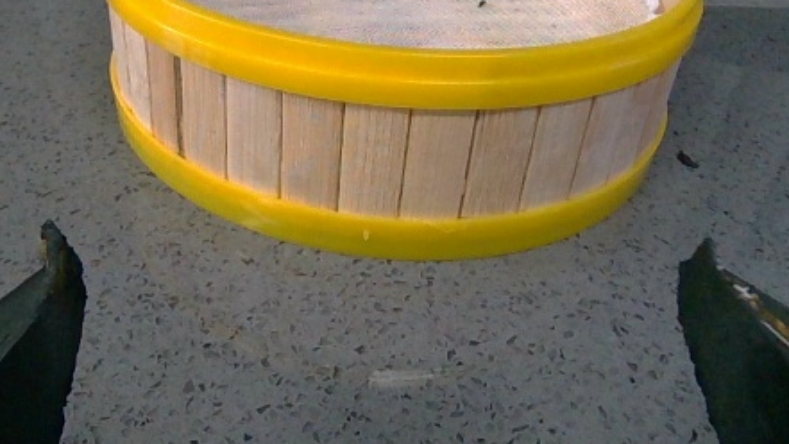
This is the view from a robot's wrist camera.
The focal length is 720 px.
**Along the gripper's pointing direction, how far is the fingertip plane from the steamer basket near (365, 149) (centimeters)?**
8.9 cm

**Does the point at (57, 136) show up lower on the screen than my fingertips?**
no

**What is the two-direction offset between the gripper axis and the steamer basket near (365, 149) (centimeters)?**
right 0.6 cm and down 3.2 cm

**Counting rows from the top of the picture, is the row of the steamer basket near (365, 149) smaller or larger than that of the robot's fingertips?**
smaller

